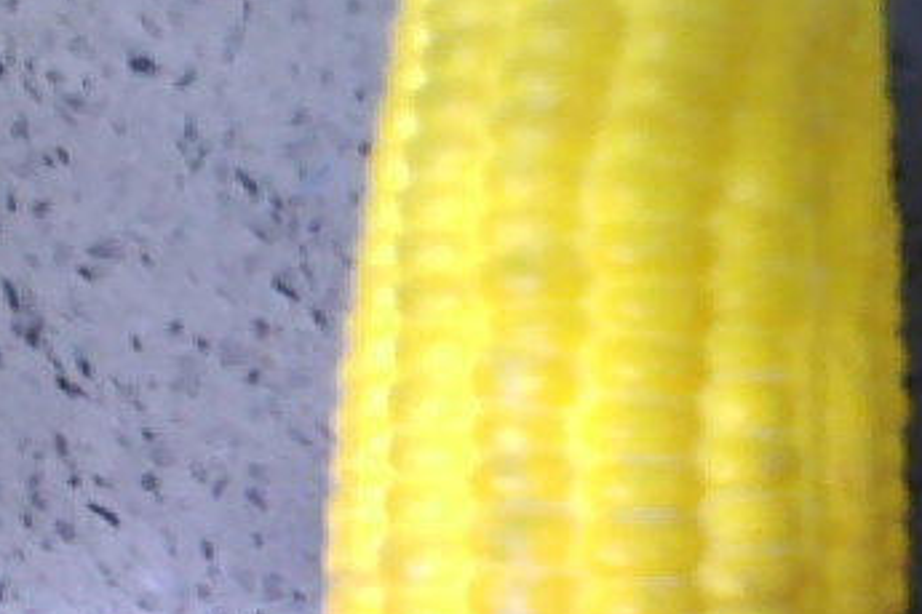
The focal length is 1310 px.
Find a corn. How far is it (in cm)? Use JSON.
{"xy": [618, 599], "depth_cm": 8.8}
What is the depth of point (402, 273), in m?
0.097
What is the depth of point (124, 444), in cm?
13.8
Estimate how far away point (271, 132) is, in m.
0.138
